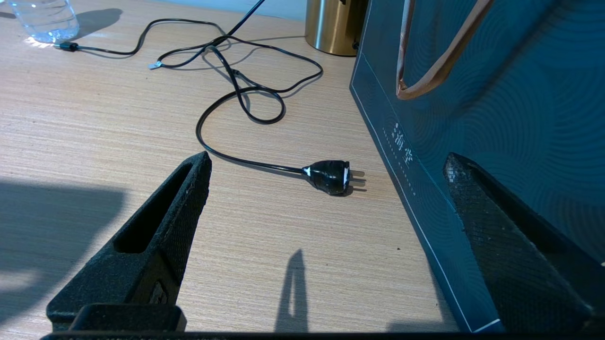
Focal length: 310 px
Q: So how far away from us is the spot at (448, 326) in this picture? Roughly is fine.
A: roughly 9 in
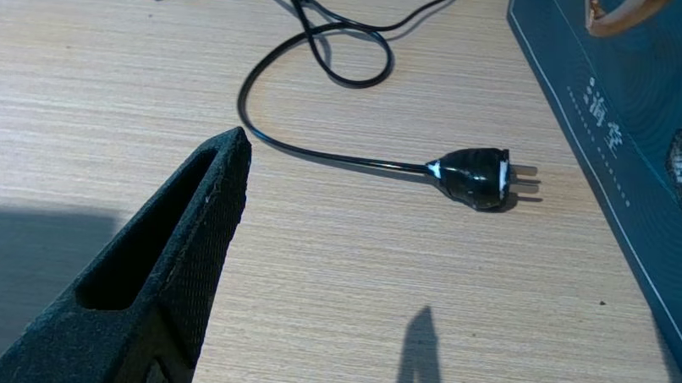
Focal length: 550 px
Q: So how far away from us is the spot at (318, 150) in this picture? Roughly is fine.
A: roughly 13 in
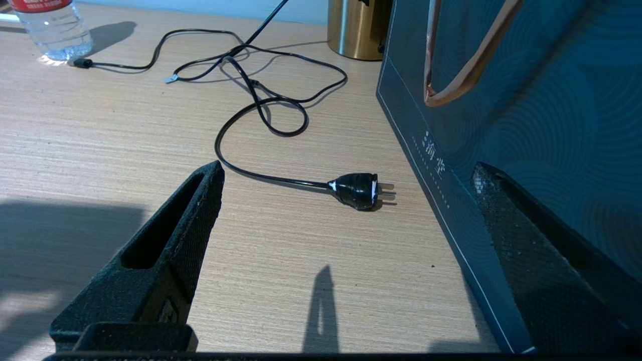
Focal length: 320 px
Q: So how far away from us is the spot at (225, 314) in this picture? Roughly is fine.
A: roughly 9 in
